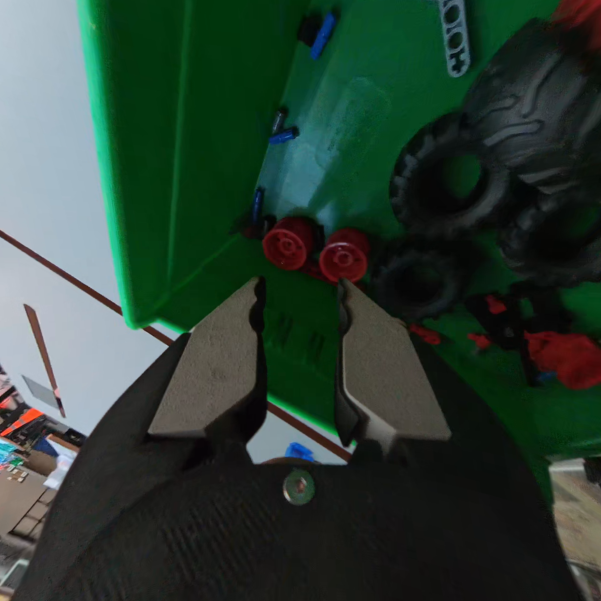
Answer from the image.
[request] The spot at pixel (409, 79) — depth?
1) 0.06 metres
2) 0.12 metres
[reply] 2
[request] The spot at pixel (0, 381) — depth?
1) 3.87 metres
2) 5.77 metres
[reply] 1
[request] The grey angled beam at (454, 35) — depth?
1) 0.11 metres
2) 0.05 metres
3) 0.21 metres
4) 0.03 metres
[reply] 1
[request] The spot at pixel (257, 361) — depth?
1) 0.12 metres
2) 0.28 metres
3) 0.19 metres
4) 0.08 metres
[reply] 4
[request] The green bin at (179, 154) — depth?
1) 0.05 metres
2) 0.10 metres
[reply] 2
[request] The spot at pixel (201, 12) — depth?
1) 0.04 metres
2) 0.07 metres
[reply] 2
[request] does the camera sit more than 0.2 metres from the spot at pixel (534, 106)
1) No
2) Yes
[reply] 1
